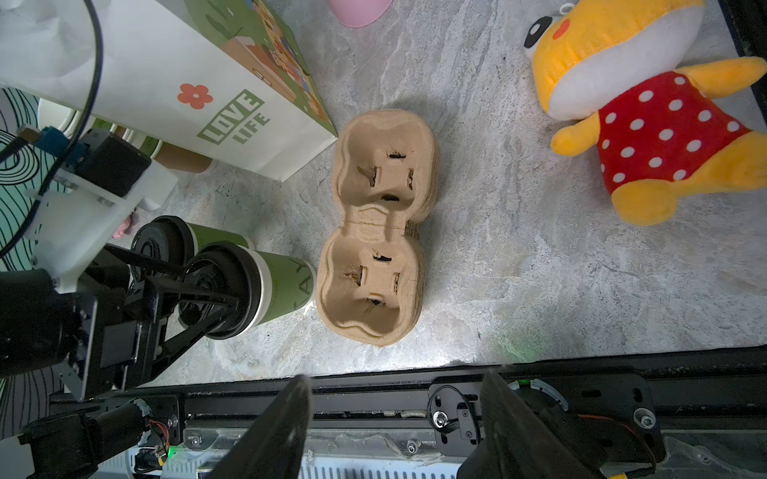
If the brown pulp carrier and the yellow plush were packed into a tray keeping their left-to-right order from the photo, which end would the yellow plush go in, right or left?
right
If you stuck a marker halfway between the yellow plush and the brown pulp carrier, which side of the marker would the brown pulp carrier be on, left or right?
left
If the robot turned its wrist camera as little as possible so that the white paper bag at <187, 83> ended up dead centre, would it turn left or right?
left
